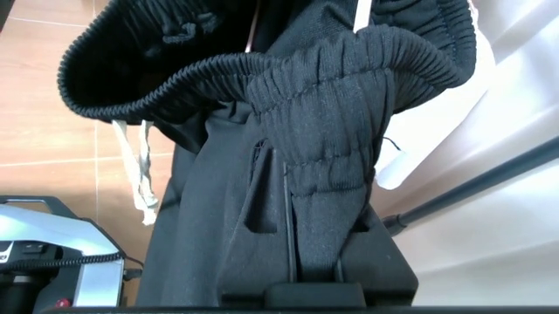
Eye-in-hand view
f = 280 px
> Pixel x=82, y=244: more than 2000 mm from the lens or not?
No.
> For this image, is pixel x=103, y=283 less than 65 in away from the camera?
Yes.
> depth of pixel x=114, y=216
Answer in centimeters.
About 102.7 cm.
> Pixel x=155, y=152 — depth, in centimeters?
About 120.5 cm.
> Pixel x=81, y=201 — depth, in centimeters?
About 100.4 cm.
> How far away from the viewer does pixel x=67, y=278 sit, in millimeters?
About 707 mm.
